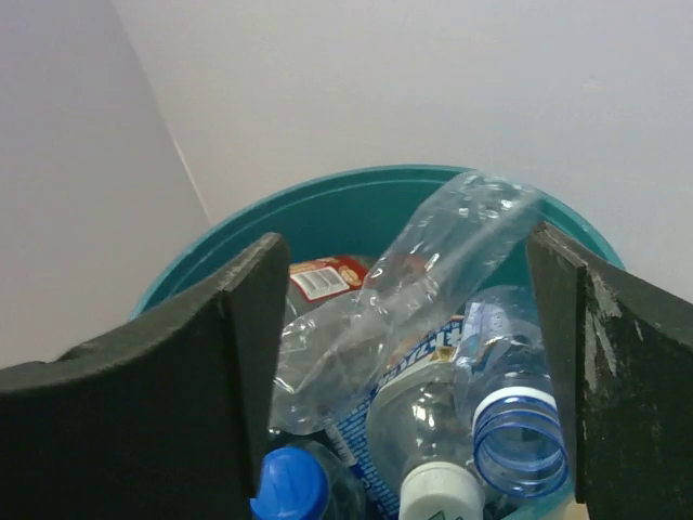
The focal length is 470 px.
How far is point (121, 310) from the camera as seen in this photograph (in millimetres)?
584

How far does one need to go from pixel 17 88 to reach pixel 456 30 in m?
0.42

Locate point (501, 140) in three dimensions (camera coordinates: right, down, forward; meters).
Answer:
(0.111, -0.086, 0.327)

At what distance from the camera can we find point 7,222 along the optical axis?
483mm

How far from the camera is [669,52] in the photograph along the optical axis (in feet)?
0.84

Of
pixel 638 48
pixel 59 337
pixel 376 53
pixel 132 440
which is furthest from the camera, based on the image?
pixel 59 337

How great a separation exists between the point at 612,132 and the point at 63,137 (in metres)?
0.52

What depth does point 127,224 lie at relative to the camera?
578 millimetres

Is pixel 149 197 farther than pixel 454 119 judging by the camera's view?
Yes

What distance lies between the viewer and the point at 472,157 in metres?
0.34

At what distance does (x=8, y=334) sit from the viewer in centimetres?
49.1

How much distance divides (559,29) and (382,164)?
16.7 centimetres

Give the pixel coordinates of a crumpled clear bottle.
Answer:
[418,293]

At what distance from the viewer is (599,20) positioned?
271mm

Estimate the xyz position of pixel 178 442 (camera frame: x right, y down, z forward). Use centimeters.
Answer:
(-2.7, 3.0, 8.0)

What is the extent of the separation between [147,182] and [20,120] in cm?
13.5

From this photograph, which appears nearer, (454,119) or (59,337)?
(454,119)

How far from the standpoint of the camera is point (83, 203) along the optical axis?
21.11 inches
